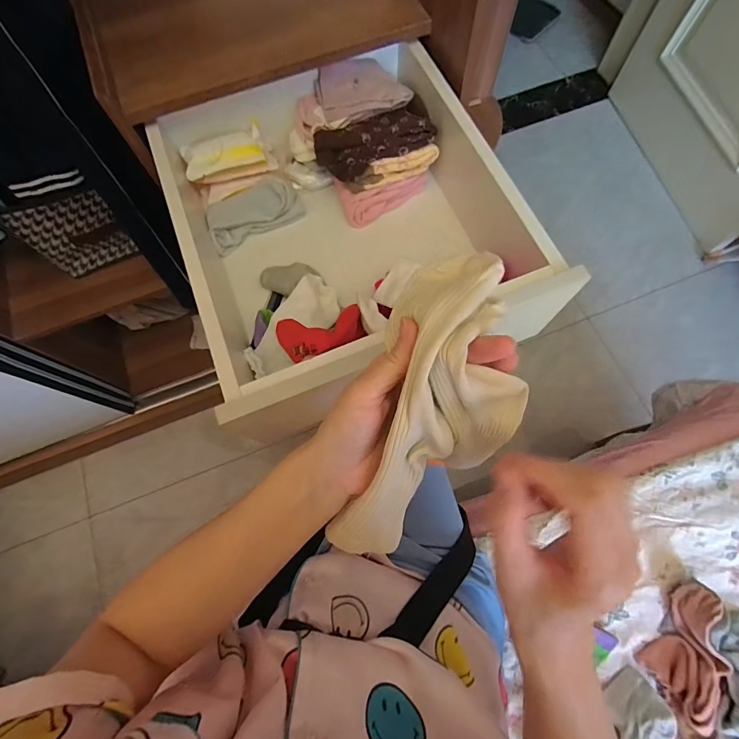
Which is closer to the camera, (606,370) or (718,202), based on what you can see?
(606,370)

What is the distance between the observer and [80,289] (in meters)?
0.819

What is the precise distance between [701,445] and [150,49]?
101.7cm

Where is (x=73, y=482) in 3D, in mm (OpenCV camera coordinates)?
(-936, 359, 1220)

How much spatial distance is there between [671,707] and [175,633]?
1.928ft

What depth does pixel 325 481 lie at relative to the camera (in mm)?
266

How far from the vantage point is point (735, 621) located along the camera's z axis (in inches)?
18.88

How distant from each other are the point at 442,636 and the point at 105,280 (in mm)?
896

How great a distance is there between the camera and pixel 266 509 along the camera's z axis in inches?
10.87

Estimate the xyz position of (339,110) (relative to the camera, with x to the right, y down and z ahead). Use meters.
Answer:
(-0.045, -0.392, 0.584)

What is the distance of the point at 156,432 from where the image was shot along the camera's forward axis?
3.862ft

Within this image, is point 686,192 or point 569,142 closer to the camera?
point 686,192

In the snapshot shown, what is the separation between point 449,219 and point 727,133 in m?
1.339

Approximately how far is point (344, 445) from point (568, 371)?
45.89 inches

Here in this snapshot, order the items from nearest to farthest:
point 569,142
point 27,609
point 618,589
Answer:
1. point 618,589
2. point 27,609
3. point 569,142

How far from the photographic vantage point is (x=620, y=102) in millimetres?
1672

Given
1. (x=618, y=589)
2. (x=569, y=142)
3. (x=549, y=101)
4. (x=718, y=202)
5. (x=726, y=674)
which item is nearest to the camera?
(x=618, y=589)

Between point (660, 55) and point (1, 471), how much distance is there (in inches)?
103.98

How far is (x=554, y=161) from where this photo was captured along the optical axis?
1.481 metres

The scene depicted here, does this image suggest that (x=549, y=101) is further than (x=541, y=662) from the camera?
Yes

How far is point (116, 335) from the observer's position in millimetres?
1084

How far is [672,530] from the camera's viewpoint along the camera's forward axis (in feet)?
1.738

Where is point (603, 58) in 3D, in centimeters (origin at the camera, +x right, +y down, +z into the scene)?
(109.6, -145.5, 180.6)
